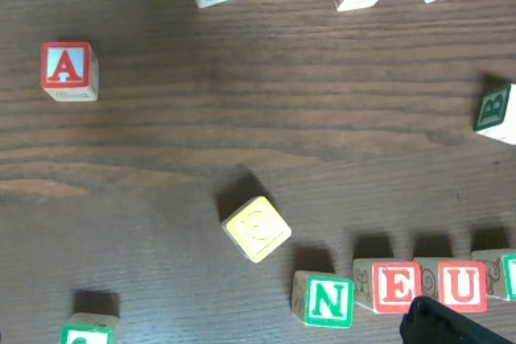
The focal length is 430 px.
What lateral correction lines the TCP up with the green-lettered cube at pixel column 321, row 294 in metres? Reply in plain English.
=> The horizontal offset in the image from the tool tip to the green-lettered cube at pixel column 321, row 294 is 0.075 m right.
What lateral correction lines the TCP up with the yellow cube at pixel column 256, row 228 in metres? Reply in plain English.
=> The horizontal offset in the image from the tool tip to the yellow cube at pixel column 256, row 228 is 0.036 m right.
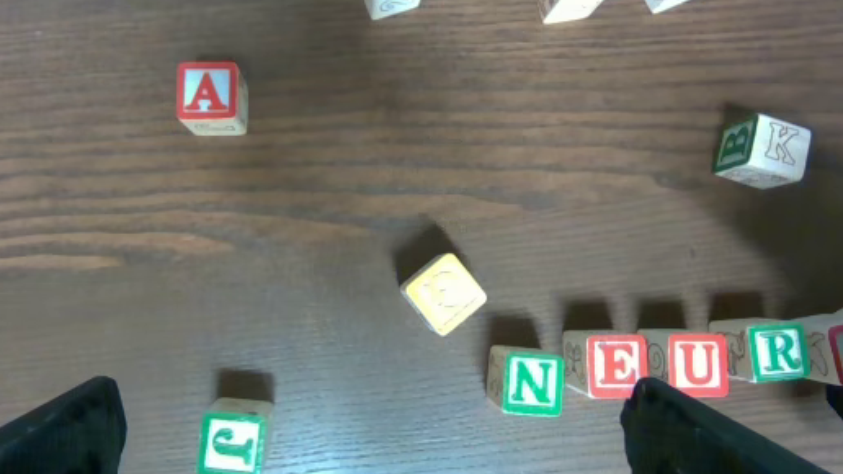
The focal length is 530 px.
What lateral correction lines the TCP up with the yellow cube at pixel column 443, row 293 in metres? Reply in plain English.
=> The horizontal offset in the image from the tool tip to the yellow cube at pixel column 443, row 293 is 0.036 m right.
What lateral correction lines the TCP up with the green cube at pixel column 526, row 376 in metres? Reply in plain English.
=> The horizontal offset in the image from the tool tip to the green cube at pixel column 526, row 376 is 0.077 m right.
